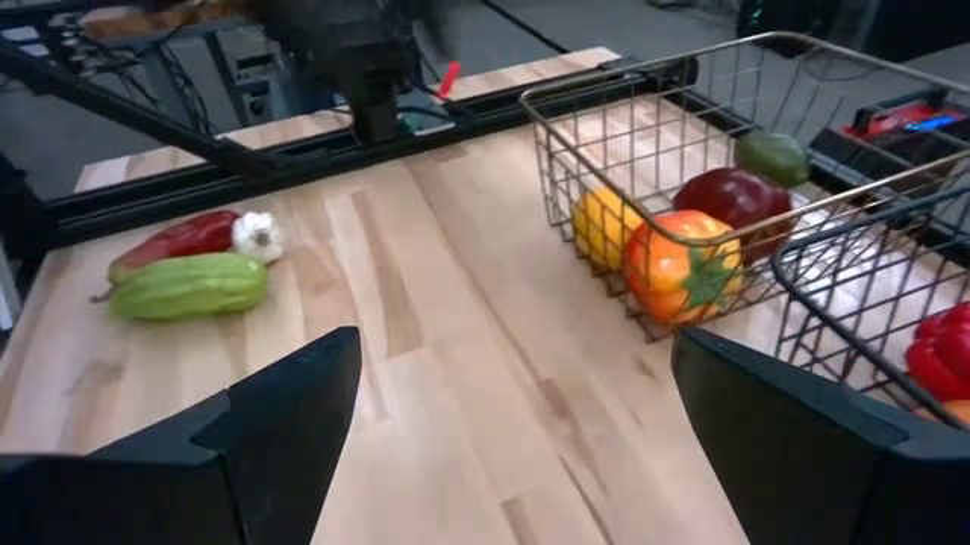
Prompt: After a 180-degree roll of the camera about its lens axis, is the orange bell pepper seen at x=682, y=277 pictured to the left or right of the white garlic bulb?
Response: Left.

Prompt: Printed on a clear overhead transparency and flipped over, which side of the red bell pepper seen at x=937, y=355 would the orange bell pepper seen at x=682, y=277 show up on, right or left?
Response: Right.

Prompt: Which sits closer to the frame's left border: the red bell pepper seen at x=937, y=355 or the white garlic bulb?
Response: The white garlic bulb.

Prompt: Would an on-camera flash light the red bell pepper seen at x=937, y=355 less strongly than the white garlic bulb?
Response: No.

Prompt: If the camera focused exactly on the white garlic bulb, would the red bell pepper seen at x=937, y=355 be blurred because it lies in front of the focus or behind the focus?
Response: In front of the focus.

